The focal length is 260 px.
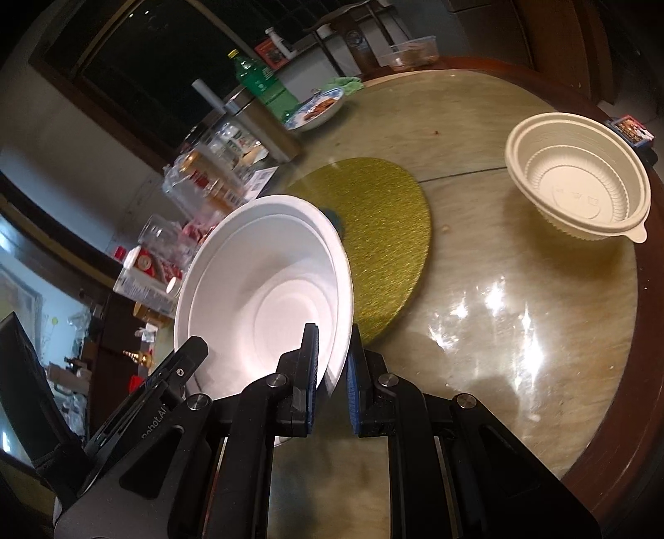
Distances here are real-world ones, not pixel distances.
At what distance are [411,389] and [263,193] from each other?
53.6cm

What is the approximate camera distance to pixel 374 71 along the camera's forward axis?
62.0 cm

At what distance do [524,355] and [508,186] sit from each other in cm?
18.6

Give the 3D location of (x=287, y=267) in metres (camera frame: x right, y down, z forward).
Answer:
(-0.030, -0.003, 0.183)

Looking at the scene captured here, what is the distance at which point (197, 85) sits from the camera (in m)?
1.024

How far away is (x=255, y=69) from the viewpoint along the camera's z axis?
0.584 metres

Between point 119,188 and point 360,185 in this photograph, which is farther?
point 119,188

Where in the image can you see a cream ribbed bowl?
[581, 187]

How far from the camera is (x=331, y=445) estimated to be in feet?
0.691

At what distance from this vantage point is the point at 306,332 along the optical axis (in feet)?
0.360

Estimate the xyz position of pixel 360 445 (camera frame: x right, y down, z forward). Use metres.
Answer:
(0.029, 0.162, 0.197)

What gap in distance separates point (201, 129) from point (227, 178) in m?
0.153

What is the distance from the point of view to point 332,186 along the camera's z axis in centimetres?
37.0

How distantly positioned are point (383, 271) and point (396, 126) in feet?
0.994

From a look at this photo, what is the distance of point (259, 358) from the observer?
0.584 ft

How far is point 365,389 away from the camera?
0.251 feet

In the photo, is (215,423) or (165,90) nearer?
(215,423)

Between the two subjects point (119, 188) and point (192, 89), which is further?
point (119, 188)
